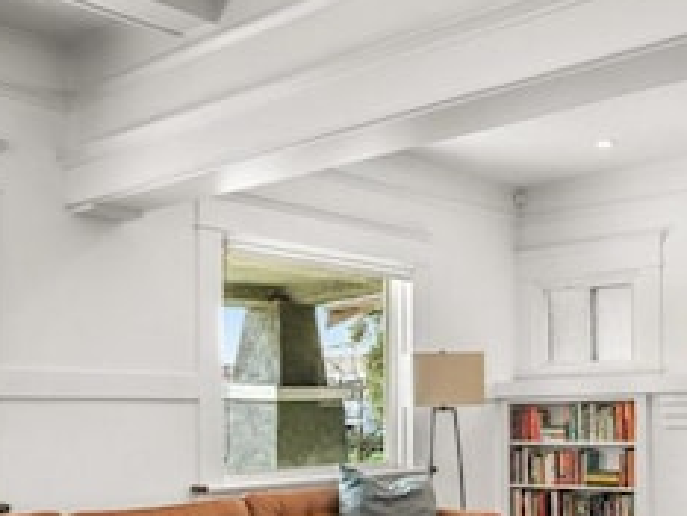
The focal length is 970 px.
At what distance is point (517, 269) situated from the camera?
6.68 metres

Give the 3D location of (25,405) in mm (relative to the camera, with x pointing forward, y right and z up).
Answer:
(4113, -1307, -625)

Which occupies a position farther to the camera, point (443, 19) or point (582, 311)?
point (582, 311)

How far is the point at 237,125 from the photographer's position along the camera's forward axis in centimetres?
365

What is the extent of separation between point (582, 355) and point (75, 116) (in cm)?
355

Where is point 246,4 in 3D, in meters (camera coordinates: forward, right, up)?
(3.57, -0.32, 0.86)

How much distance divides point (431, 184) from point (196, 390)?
85.1 inches

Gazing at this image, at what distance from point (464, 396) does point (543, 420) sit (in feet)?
3.69

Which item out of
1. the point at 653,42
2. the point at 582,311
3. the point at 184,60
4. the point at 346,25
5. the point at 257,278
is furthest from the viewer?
the point at 582,311

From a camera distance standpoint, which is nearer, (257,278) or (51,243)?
(51,243)

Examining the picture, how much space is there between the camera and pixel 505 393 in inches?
244

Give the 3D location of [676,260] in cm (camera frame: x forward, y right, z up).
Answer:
(586, 205, -2)

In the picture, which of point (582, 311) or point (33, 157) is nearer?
point (33, 157)

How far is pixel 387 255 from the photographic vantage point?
5.80 metres

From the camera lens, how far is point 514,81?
283 centimetres

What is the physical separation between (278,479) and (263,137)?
86.7 inches

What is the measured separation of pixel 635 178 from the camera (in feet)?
20.0

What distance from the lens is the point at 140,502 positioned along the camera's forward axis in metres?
4.41

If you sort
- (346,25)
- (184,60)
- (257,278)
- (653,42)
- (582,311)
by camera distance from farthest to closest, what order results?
(582,311)
(257,278)
(184,60)
(346,25)
(653,42)

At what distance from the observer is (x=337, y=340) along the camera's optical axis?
5660mm

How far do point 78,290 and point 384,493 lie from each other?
1741mm

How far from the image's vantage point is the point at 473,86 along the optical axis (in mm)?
2918

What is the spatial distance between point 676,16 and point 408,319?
3.59m
